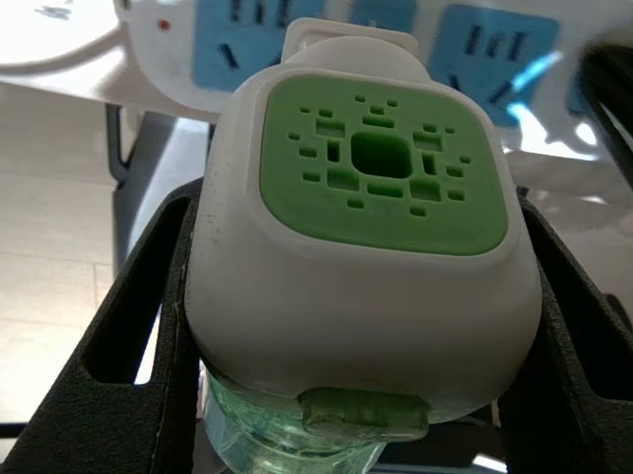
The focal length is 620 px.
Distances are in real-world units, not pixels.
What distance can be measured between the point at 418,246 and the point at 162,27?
0.12 meters

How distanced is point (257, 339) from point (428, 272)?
0.02 meters

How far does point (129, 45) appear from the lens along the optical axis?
193mm

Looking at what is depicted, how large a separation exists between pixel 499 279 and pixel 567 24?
0.387 feet

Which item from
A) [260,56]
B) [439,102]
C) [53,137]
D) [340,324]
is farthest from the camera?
[53,137]

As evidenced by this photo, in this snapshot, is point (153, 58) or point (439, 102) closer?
point (439, 102)

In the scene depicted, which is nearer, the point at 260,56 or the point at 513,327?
the point at 513,327

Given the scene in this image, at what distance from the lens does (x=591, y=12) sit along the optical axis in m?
0.17

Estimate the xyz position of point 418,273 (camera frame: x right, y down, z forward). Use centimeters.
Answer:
(1.3, 0.5, 7.8)

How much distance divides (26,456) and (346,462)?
2.53 inches

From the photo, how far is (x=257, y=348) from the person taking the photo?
0.260 feet

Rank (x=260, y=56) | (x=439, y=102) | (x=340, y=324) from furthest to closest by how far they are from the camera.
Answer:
(x=260, y=56) > (x=439, y=102) > (x=340, y=324)

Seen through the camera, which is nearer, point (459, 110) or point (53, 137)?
point (459, 110)

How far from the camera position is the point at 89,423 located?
0.07 m

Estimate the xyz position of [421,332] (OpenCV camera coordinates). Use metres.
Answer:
(0.013, 0.012, 0.078)

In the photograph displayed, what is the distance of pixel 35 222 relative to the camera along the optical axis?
1.18 meters

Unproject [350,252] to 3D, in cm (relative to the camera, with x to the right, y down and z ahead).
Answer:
(0.4, 0.2, 7.8)

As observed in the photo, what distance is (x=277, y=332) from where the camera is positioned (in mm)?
78

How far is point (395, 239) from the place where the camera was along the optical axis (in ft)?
0.26

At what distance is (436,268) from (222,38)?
0.11m

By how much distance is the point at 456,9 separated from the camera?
164 mm

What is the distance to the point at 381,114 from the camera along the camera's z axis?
0.10 m

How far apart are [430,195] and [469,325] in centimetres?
1.9
